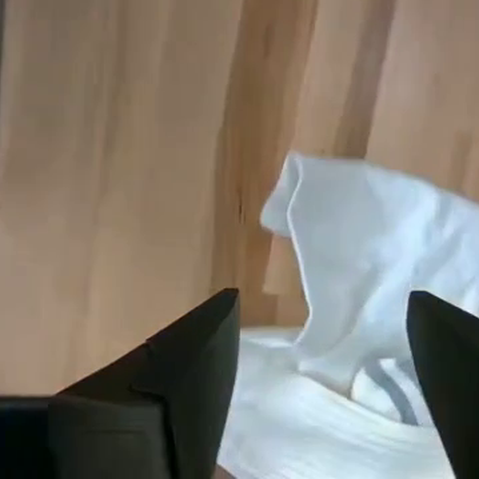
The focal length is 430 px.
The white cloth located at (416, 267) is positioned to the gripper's right.
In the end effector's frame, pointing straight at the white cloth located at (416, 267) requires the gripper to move down.
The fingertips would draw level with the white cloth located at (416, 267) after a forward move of 0.134 metres.
